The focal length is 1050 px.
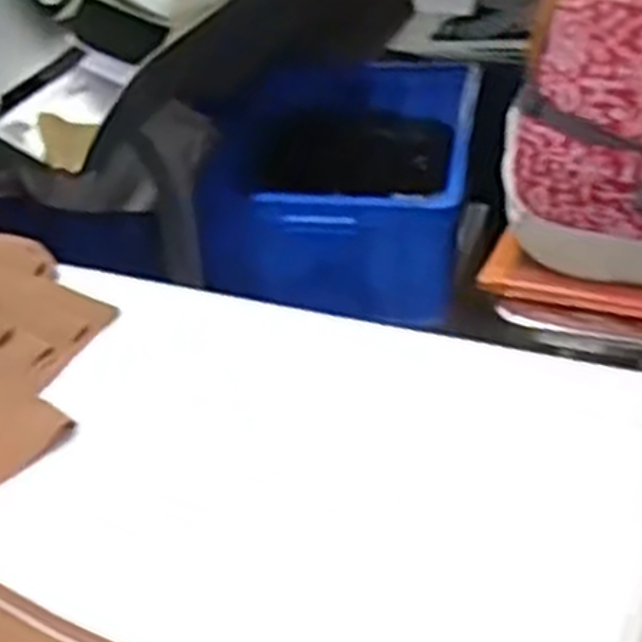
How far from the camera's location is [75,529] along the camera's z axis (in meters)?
0.527

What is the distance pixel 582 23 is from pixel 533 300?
305 millimetres

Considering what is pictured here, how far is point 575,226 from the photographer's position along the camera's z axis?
3.706ft

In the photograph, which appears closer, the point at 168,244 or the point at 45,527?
the point at 45,527

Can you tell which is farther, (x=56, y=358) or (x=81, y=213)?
(x=81, y=213)

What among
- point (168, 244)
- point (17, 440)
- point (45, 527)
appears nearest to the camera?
point (45, 527)

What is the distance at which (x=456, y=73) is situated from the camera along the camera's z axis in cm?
158.2

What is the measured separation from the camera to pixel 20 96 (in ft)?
3.611

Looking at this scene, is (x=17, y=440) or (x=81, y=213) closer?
(x=17, y=440)

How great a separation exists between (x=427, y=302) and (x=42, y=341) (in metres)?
0.790

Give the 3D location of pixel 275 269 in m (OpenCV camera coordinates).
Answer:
(-0.059, -0.066, 1.340)

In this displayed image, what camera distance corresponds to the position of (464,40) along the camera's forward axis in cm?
192.1

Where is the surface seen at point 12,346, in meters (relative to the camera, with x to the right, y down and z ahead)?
(-0.191, 0.016, 0.635)

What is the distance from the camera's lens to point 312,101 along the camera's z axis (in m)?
1.553

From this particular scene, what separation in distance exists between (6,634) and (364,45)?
5.711 feet

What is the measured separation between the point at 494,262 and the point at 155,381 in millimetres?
691

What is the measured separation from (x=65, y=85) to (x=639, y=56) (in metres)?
0.602

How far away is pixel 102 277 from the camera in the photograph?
2.351 ft

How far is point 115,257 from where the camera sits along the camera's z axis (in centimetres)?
147.1

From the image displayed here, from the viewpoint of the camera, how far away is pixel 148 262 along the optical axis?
1.454m

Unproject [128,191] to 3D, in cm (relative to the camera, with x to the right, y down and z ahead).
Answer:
(-26.6, -17.9, 143.2)

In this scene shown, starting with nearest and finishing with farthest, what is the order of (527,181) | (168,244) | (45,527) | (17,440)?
(45,527), (17,440), (527,181), (168,244)

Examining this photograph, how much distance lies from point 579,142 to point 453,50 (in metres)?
0.861
